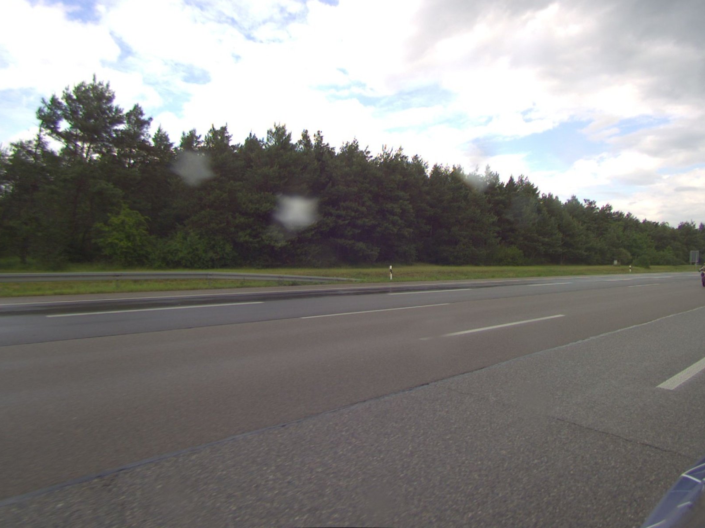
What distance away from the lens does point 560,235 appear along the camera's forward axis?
61770 mm

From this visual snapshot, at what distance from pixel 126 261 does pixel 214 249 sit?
6.07 metres

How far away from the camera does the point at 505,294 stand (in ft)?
59.5

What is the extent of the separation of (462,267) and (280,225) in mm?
19346

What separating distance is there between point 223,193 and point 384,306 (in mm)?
24658

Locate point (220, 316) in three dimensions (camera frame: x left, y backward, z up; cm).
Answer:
(321, -1054, -122)

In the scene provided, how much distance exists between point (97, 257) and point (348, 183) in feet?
80.4

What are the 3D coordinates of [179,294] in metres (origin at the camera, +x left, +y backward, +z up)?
(6.52, -16.34, -1.10)

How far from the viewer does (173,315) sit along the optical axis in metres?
10.4

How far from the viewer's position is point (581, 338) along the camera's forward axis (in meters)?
8.23

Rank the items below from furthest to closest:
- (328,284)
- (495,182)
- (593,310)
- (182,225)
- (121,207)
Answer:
(495,182) > (182,225) > (121,207) > (328,284) > (593,310)

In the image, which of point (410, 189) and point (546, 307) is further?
point (410, 189)

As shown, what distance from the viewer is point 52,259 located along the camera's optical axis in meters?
27.4

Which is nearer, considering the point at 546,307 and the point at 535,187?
the point at 546,307

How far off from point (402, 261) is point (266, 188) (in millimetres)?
19567

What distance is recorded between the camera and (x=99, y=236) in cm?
2976

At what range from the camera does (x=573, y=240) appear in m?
72.0

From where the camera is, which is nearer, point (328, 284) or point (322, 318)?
point (322, 318)

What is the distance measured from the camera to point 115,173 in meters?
31.8

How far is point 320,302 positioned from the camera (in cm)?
1422

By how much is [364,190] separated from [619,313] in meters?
36.4

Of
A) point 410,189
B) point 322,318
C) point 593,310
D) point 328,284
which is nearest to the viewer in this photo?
point 322,318

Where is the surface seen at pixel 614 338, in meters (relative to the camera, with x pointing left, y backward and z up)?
(-4.91, -8.30, -1.34)
